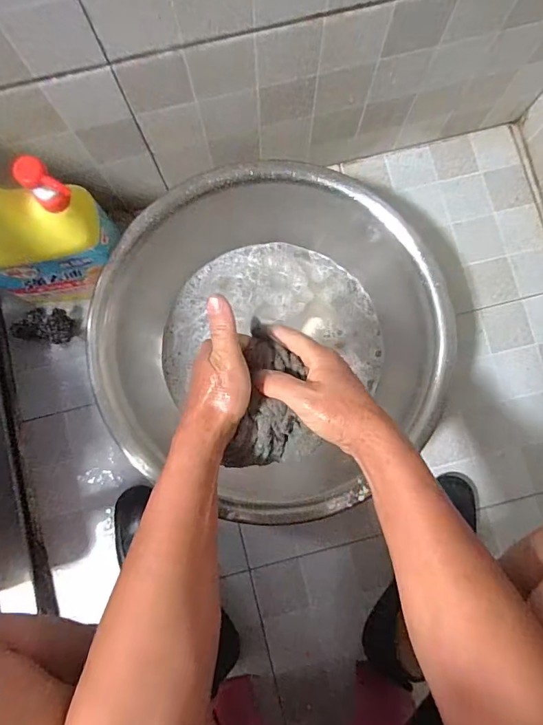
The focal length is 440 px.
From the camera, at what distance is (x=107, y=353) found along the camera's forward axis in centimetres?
56.5

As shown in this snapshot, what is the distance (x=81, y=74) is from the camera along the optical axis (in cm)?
45.0

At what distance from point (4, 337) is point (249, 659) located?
0.603 meters

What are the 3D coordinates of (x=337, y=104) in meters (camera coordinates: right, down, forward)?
(0.087, -0.343, 0.588)

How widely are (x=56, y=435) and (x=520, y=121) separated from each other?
0.907 metres

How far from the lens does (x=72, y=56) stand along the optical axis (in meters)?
0.424

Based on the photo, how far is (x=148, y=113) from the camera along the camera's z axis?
1.710ft

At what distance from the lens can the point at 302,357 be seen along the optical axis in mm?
434

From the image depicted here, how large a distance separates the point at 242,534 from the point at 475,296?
0.527 meters

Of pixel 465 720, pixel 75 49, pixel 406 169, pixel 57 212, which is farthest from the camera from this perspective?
pixel 406 169

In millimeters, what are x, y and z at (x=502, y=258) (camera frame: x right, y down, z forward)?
(375, -168, 716)

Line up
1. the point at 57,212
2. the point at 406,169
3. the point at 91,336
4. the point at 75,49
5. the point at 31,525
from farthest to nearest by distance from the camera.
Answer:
1. the point at 406,169
2. the point at 31,525
3. the point at 91,336
4. the point at 57,212
5. the point at 75,49

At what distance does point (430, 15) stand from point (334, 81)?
0.119 metres

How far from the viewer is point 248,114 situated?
0.570m

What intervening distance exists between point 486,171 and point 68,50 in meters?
0.633

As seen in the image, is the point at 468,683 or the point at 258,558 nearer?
the point at 468,683

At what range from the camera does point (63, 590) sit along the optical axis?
2.118 ft

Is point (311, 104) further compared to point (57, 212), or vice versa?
point (311, 104)

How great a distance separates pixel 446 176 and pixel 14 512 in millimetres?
855

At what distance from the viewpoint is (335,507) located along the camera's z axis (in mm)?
540

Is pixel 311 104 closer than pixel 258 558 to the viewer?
Yes

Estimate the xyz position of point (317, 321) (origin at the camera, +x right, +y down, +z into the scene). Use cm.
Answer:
(7.3, -6.4, 69.0)

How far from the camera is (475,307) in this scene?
0.714m
